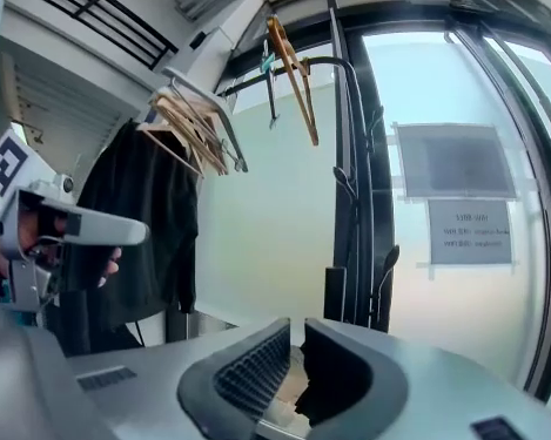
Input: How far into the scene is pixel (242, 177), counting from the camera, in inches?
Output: roughly 35.6 in
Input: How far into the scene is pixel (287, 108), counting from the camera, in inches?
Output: roughly 34.7 in
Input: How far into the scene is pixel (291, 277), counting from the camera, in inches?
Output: roughly 25.4 in
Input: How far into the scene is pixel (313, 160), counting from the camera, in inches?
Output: roughly 28.1 in
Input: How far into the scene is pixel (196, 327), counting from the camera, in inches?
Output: roughly 38.4 in
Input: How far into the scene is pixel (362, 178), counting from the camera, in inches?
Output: roughly 10.7 in
